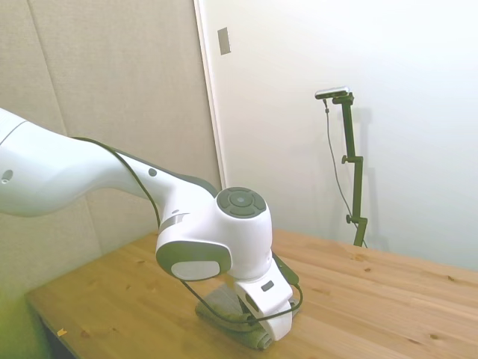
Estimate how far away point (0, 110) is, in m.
0.33
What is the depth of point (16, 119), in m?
0.33
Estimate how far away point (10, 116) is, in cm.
32.9
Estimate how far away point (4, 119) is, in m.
0.32
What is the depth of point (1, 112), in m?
0.33
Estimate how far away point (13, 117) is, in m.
0.33
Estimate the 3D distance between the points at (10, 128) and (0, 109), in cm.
3.3
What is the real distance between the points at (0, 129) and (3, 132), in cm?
0.4
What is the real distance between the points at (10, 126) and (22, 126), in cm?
2.2
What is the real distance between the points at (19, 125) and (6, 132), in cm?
1.7
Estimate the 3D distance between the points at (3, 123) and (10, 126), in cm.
0.7
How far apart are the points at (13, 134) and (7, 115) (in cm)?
2.3
